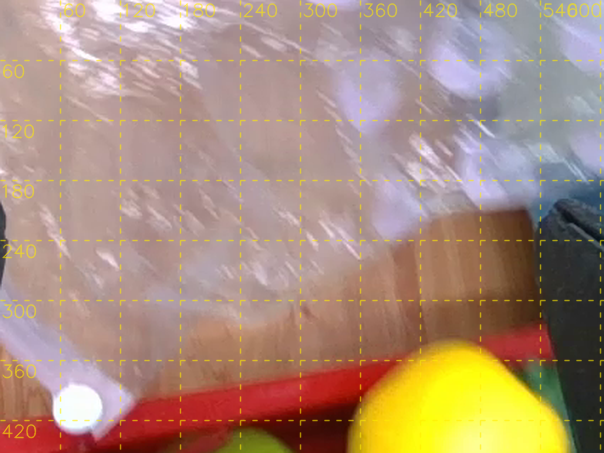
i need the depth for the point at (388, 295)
Somewhere near 480 millimeters.
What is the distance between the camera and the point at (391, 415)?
Depth: 339 millimeters.
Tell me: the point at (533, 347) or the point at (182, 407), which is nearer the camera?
The point at (182, 407) is closer.
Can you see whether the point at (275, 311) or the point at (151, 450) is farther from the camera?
The point at (275, 311) is the farther one.
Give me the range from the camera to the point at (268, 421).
Roughly 370 millimeters from the viewpoint.
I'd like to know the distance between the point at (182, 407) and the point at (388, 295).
162 millimeters or so.
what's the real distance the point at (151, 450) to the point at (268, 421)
approx 48 millimeters
